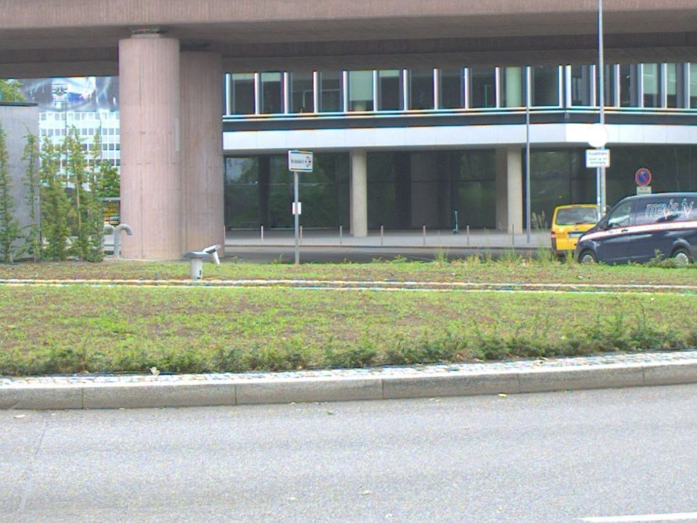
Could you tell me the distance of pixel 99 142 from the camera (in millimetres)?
36508

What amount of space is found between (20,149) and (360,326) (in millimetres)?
12847

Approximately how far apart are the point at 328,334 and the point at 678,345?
128 inches

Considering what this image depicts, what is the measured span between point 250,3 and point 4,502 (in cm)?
6615

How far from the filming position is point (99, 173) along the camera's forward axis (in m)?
36.2

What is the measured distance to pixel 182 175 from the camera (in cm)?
7970

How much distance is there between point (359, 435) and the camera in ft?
55.2

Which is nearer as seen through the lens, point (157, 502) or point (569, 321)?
point (157, 502)

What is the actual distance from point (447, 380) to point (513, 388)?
0.57m

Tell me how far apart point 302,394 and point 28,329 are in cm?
441

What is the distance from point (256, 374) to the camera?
20333mm

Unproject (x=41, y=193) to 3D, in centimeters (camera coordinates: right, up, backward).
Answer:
(-454, 99, -3592)

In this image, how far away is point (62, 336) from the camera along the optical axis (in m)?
22.2

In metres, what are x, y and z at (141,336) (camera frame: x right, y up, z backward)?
(-1.89, -0.68, -22.31)

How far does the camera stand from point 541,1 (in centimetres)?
7654

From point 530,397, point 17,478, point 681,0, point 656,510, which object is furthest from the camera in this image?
point 681,0

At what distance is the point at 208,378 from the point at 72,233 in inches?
621

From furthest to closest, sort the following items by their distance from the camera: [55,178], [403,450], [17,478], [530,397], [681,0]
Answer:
[681,0] > [55,178] > [530,397] > [403,450] > [17,478]

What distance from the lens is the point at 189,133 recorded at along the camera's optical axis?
79.8 meters

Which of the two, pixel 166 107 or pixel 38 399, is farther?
pixel 166 107

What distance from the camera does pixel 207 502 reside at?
44.2ft

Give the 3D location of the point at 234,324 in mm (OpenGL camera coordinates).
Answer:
(-1097, -604, -23392)

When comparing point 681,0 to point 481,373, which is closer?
point 481,373
